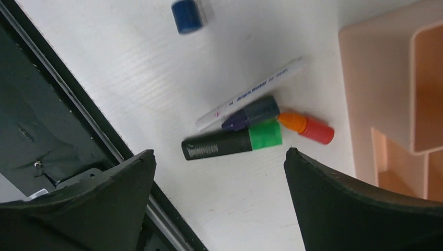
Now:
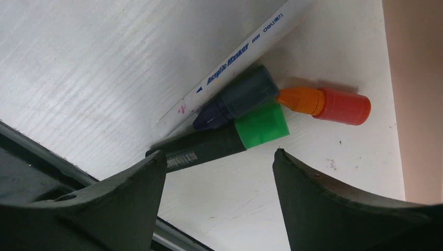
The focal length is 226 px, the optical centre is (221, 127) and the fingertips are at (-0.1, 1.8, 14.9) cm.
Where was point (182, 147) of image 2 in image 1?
[209, 140]
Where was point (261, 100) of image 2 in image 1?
[268, 117]
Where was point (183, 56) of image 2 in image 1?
[223, 81]
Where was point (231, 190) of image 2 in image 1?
[233, 186]
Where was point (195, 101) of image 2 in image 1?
[227, 110]
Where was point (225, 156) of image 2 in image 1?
[237, 152]
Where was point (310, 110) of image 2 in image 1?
[297, 128]
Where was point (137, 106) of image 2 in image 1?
[186, 107]
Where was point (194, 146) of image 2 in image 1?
[218, 141]
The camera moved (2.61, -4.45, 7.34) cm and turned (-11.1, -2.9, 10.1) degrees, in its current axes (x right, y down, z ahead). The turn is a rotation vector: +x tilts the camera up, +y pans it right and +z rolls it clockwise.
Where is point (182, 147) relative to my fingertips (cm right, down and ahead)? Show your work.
Match in image 1: (209, 140)
Lens distortion: small
With the camera's turn undone = (209, 140) rotated by (11.1, 2.9, -10.1) degrees = (219, 97)
Shift in y = 97 − 147 = -50 px
Pixels from centre = 97 − 127 = -30 px
Depth = (focal length × move down − pixels from centre × move ahead) / shift = (226 × (-4.45) − (-30) × 7.34) / (-50) = (-1005.7 − (-220.2)) / (-50) = -785.5 / (-50) = 15.7 cm
Right of the camera = (x − centre x) × depth / focal length = (182 − 221) × 15.7 / 226 = -2.7 cm
Down from the camera = (y − centre y) × depth / focal length = (147 − 127) × 15.7 / 226 = 1.4 cm
Offset = (right, down, depth) − fingertips = (-2.7, 1.4, 15.7) − (-0.1, 1.8, 14.9) = (-2.6, -0.4, 0.8) cm
Between the fingers? maybe
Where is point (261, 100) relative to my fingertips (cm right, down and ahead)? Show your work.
Match in image 1: (268, 117)
Lens distortion: small
With the camera's turn undone = (268, 117) rotated by (11.1, 2.9, -10.1) degrees = (275, 62)
Shift in y = 62 − 100 = -38 px
Pixels from centre = 62 − 127 = -65 px
Depth = (focal length × move down − pixels from centre × move ahead) / shift = (226 × (-4.45) − (-65) × 7.34) / (-38) = (-1005.7 − (-477.1)) / (-38) = -528.6 / (-38) = 13.9 cm
Right of the camera = (x − centre x) × depth / focal length = (261 − 221) × 13.9 / 226 = 2.5 cm
Down from the camera = (y − centre y) × depth / focal length = (100 − 127) × 13.9 / 226 = -1.7 cm
Offset = (right, down, depth) − fingertips = (2.5, -1.7, 13.9) − (-0.1, 1.8, 14.9) = (2.6, -3.5, -1.0) cm
Between the fingers? no
